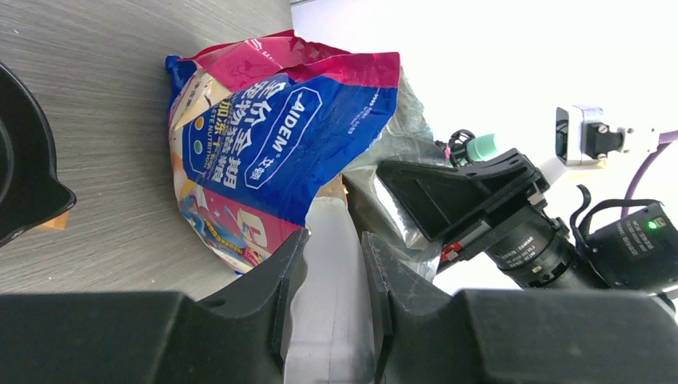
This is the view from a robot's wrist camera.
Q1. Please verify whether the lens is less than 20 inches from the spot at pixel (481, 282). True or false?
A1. False

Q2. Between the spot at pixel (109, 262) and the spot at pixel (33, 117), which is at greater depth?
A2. The spot at pixel (109, 262)

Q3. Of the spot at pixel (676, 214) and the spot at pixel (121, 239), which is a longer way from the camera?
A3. The spot at pixel (121, 239)

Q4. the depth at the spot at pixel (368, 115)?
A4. 8.0 inches

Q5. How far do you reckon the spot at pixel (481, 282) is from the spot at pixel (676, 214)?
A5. 23.5 inches

